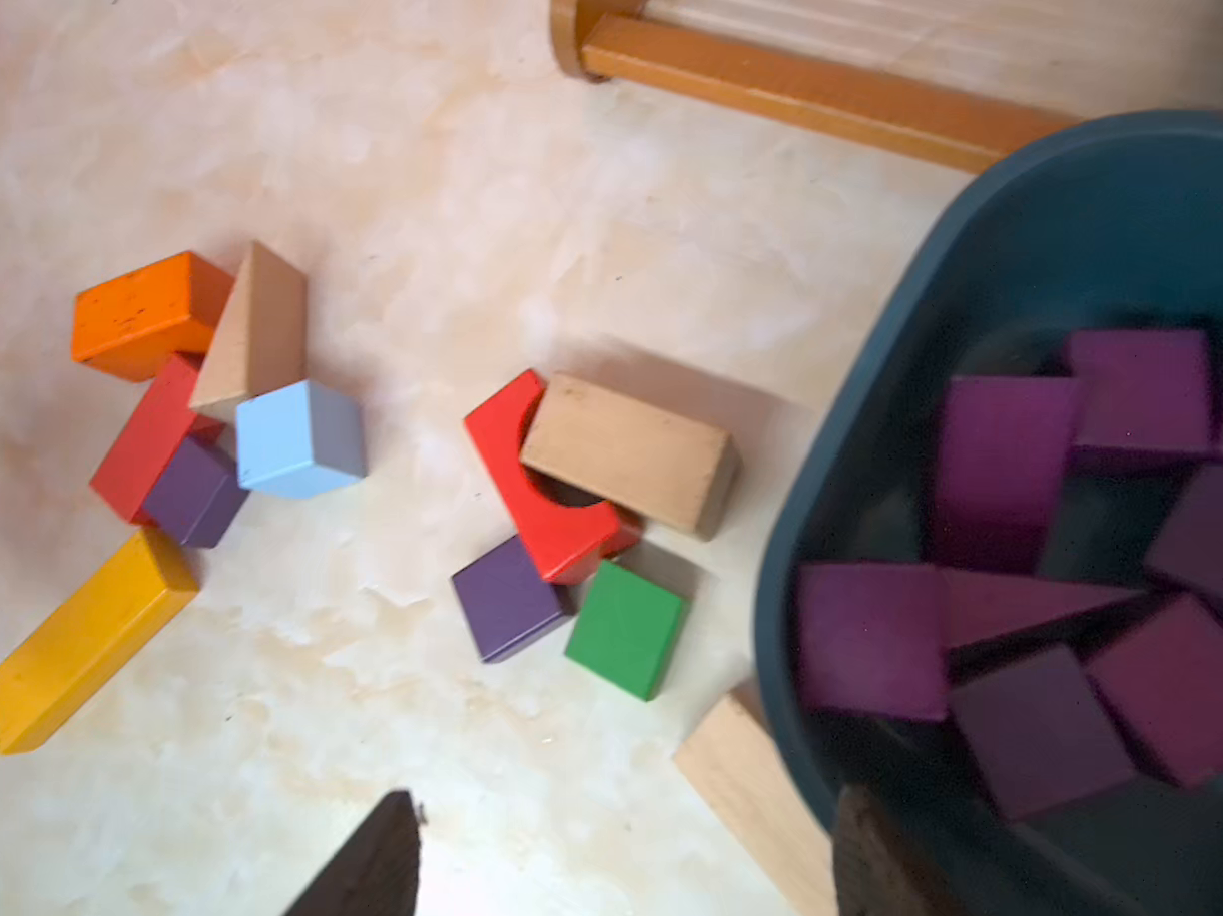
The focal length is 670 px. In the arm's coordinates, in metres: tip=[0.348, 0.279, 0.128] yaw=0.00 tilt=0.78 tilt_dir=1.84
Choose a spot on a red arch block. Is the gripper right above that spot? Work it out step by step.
Red arch block: at (570, 537)
Going straight down, the gripper lands at: (713, 745)
Offset right in the image ≈ -0.039 m
Offset up in the image ≈ 0.054 m
Image right, in the arm's axes = (cos(yaw), sin(yaw)) = (cos(0.00), sin(0.00)) = (1.000, 0.000)
Image up, in the arm's axes = (-sin(yaw), cos(yaw)) = (0.000, 1.000)
Move = offset right · image right + offset up · image up = -0.039 · (1.000, 0.000) + 0.054 · (0.000, 1.000) = (-0.039, 0.054) m
New position = tip + move = (0.348, 0.279) + (-0.039, 0.054) = (0.309, 0.333) m
Distance to move = √((-0.039)² + 0.054²) = 0.067 m
Lined up (within 0.02 m)? 0.067 ≥ 0.02, so no
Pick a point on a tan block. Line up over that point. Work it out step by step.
Tan block: at (657, 462)
Going straight down, the gripper lands at: (713, 745)
Offset right in the image ≈ -0.012 m
Offset up in the image ≈ 0.074 m
Image right, in the arm's axes = (cos(yaw), sin(yaw)) = (cos(0.00), sin(0.00)) = (1.000, 0.000)
Image up, in the arm's axes = (-sin(yaw), cos(yaw)) = (0.000, 1.000)
Move = offset right · image right + offset up · image up = -0.012 · (1.000, 0.000) + 0.074 · (0.000, 1.000) = (-0.012, 0.074) m
New position = tip + move = (0.348, 0.279) + (-0.012, 0.074) = (0.336, 0.353) m
Distance to move = √((-0.012)² + 0.074²) = 0.075 m
Lined up before the move (within 0.02 m)? 0.075 ≥ 0.02, so no
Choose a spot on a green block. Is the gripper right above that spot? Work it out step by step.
Green block: at (624, 629)
Going straight down, the gripper lands at: (713, 745)
Offset right in the image ≈ -0.026 m
Offset up in the image ≈ 0.030 m
Image right, in the arm's axes = (cos(yaw), sin(yaw)) = (cos(0.00), sin(0.00)) = (1.000, 0.000)
Image up, in the arm's axes = (-sin(yaw), cos(yaw)) = (0.000, 1.000)
Move = offset right · image right + offset up · image up = -0.026 · (1.000, 0.000) + 0.030 · (0.000, 1.000) = (-0.026, 0.030) m
New position = tip + move = (0.348, 0.279) + (-0.026, 0.030) = (0.322, 0.309) m
Distance to move = √((-0.026)² + 0.030²) = 0.040 m
Lined up (within 0.02 m)? 0.040 ≥ 0.02, so no
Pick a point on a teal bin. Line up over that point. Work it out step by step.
Teal bin: at (1158, 220)
Going straight down, the gripper lands at: (713, 745)
Offset right in the image ≈ 0.114 m
Offset up in the image ≈ 0.116 m
Image right, in the arm's axes = (cos(yaw), sin(yaw)) = (cos(0.00), sin(0.00)) = (1.000, 0.000)
Image up, in the arm's axes = (-sin(yaw), cos(yaw)) = (0.000, 1.000)
Move = offset right · image right + offset up · image up = 0.114 · (1.000, 0.000) + 0.116 · (0.000, 1.000) = (0.114, 0.116) m
New position = tip + move = (0.348, 0.279) + (0.114, 0.116) = (0.462, 0.395) m
Distance to move = √(0.114² + 0.116²) = 0.163 m
Lined up before the move (within 0.02 m)? 0.163 ≥ 0.02, so no
